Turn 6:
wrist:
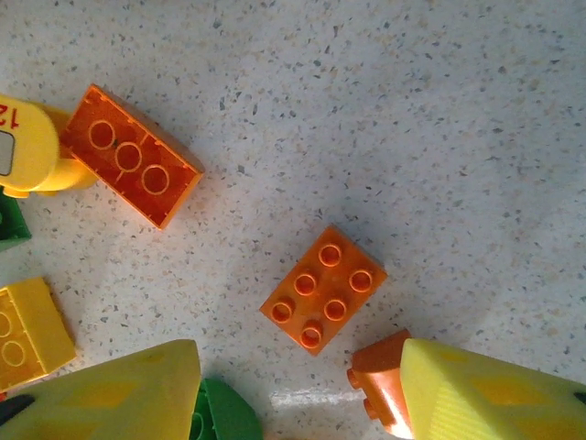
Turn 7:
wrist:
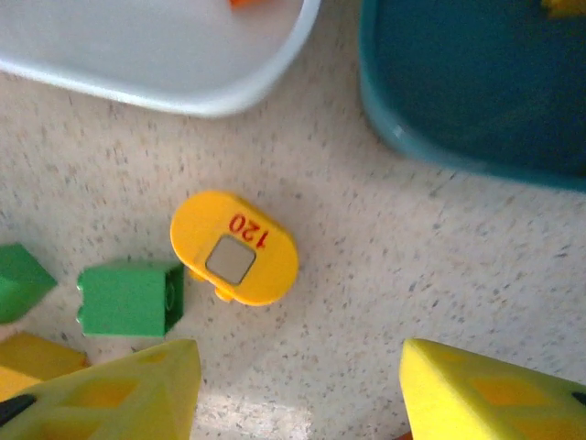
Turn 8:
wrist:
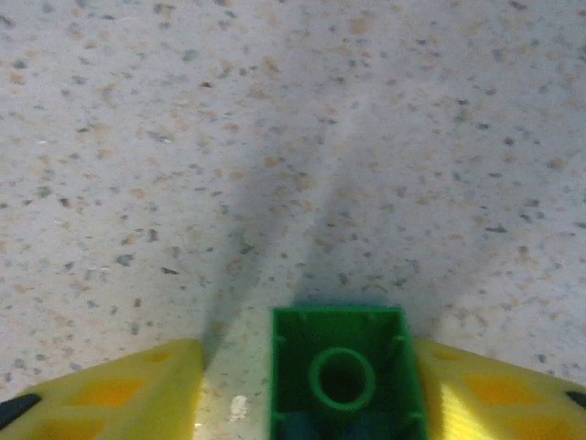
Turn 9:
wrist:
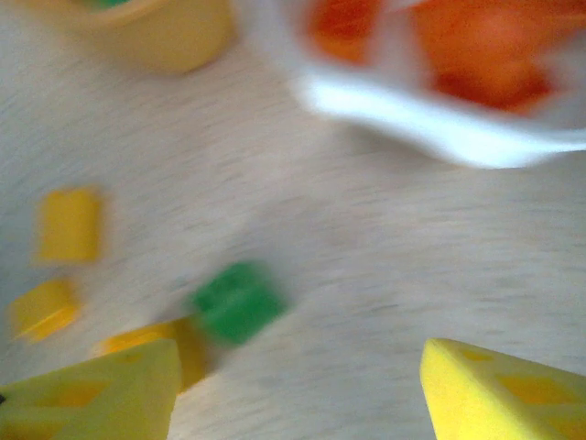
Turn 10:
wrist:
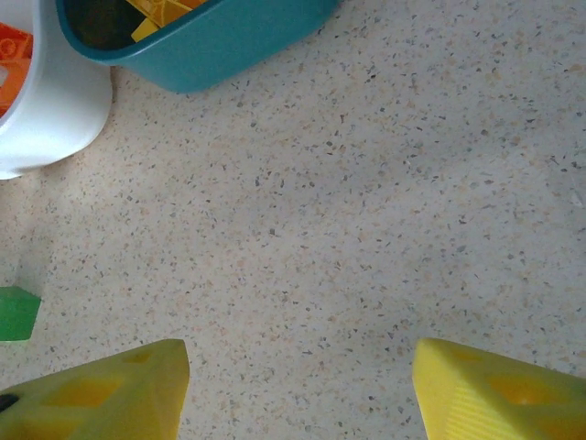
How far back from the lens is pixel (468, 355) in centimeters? 7.9 cm
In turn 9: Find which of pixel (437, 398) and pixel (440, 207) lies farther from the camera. pixel (440, 207)
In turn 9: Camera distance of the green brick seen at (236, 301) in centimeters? 15.9 cm
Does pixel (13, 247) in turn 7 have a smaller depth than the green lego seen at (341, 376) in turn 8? no
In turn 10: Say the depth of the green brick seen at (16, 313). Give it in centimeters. 25.5 cm
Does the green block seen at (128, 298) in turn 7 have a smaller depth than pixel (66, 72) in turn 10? yes
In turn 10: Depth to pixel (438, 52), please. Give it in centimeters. 18.5 cm
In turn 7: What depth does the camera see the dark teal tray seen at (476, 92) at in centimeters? 19.2 cm
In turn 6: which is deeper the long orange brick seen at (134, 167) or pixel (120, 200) pixel (120, 200)
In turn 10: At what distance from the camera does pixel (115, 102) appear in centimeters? 26.3 cm
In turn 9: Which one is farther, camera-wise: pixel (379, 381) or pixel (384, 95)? pixel (379, 381)
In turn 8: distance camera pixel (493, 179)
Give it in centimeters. 9.2 cm
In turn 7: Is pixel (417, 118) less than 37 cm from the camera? yes
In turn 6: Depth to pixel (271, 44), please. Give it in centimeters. 16.2 cm
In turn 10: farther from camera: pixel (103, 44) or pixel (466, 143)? pixel (103, 44)
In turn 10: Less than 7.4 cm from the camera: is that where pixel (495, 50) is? no
